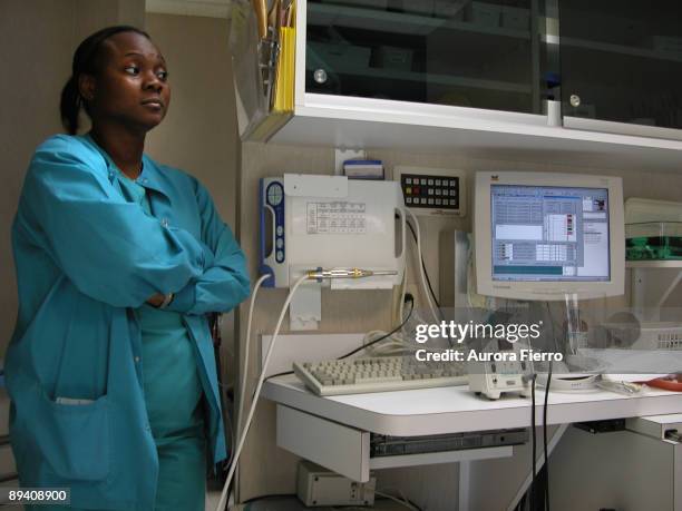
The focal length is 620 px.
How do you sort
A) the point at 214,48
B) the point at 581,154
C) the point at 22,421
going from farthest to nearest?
the point at 214,48
the point at 581,154
the point at 22,421

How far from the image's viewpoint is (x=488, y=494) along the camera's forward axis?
1653 mm

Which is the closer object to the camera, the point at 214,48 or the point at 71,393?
the point at 71,393

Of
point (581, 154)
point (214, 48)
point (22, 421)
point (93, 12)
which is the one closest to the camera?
point (22, 421)

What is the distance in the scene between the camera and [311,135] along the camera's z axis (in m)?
1.55

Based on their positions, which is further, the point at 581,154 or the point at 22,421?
the point at 581,154

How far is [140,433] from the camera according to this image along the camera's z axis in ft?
3.83

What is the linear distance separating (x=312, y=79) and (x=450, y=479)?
1.17m

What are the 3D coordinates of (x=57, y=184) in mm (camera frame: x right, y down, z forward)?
(-522, -131, 1146)

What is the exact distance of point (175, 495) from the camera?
128cm

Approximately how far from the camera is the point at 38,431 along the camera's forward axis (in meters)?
1.15

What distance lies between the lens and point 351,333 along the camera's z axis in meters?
1.70

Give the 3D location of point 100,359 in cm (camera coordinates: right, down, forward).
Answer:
(-46, 20, 119)

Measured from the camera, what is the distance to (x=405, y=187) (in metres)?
1.75

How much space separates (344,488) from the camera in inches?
61.1

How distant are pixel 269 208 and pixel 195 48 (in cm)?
194

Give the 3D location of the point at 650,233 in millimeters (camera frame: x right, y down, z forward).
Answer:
(944, -68, 1903)

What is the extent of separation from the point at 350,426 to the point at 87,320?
54cm

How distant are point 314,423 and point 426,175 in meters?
0.81

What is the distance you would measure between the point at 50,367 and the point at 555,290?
1237mm

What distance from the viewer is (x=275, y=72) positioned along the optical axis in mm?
1297

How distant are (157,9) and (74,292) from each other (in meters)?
2.39

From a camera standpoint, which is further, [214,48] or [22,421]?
[214,48]
